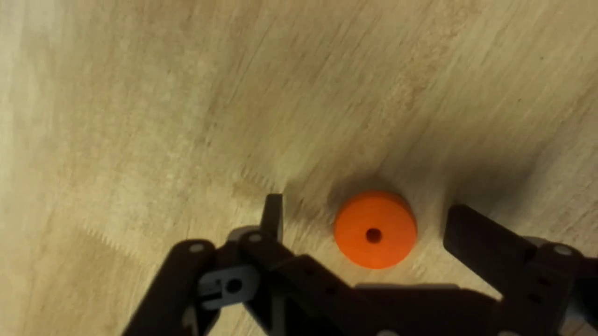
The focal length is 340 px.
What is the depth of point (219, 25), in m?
0.149
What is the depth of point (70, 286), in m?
0.216
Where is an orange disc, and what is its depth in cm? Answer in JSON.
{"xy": [375, 218], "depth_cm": 15.1}
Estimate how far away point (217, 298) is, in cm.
11.3
